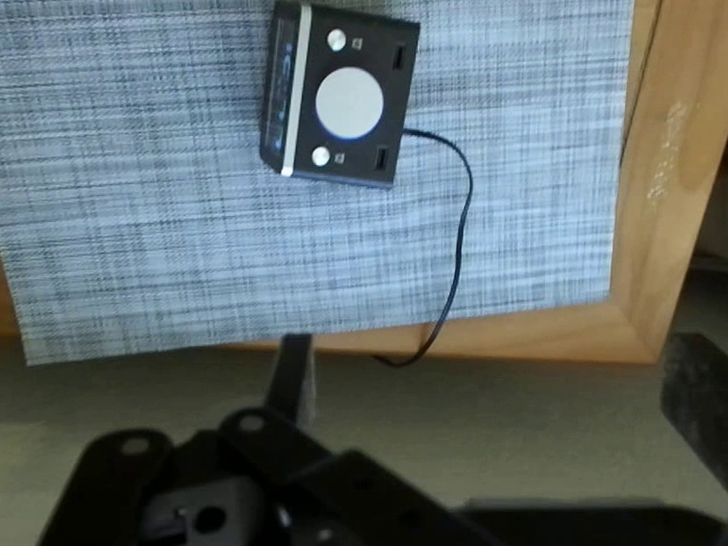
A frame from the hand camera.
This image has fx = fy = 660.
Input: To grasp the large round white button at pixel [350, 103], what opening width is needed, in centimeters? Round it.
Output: roughly 4 centimeters
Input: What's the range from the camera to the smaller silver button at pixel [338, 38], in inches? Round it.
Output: I'd say 15 inches.
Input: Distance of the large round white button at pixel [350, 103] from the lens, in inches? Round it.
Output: I'd say 15 inches.
